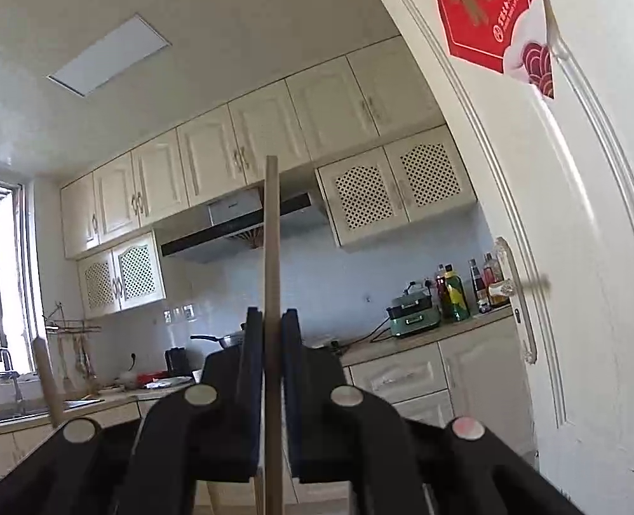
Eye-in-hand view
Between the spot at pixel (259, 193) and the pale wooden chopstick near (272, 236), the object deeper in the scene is the spot at pixel (259, 193).
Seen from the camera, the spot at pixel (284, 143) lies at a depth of seven feet.
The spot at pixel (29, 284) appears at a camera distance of seven feet.
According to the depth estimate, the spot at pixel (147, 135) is seven feet from the camera.
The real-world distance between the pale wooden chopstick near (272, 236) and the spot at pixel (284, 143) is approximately six feet.
